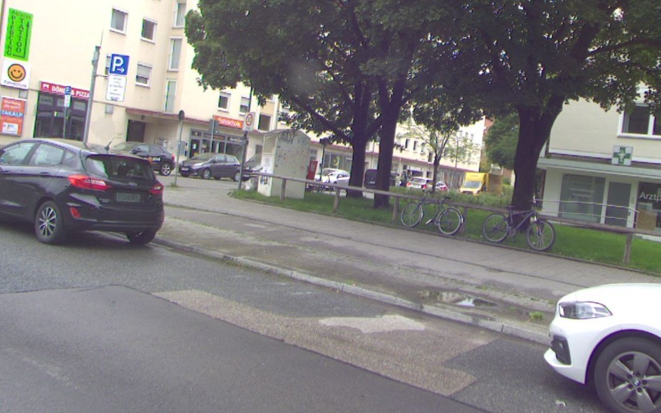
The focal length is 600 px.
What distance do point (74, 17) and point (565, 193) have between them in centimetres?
2804

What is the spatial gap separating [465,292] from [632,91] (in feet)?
42.7

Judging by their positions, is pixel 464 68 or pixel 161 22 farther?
pixel 161 22

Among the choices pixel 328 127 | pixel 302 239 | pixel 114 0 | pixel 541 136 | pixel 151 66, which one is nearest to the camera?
pixel 302 239

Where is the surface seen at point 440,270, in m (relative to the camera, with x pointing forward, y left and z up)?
(9.97, -1.86, -1.04)

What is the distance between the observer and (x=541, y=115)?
15912mm

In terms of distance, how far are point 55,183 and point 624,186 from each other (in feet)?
77.1

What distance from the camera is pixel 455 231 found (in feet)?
47.3

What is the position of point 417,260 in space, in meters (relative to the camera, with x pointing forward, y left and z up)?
(10.67, -1.56, -0.93)

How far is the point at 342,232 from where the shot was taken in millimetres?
13309

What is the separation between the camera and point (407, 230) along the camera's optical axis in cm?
1466

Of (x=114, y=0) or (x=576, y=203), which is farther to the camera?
(x=114, y=0)

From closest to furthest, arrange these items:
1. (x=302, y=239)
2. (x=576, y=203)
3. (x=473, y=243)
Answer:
(x=302, y=239), (x=473, y=243), (x=576, y=203)

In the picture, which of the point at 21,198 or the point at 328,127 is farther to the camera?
the point at 328,127

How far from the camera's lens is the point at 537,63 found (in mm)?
13144

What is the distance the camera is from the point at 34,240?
9.22 m

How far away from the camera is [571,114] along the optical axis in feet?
87.6

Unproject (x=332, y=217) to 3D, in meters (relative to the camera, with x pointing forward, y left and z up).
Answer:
(15.95, -0.08, -0.27)

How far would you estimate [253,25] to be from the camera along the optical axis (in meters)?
17.8

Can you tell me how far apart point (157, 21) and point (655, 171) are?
1206 inches

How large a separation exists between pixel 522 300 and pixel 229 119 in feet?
118

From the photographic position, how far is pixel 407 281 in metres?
9.01

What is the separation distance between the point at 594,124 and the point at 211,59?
16.8 meters
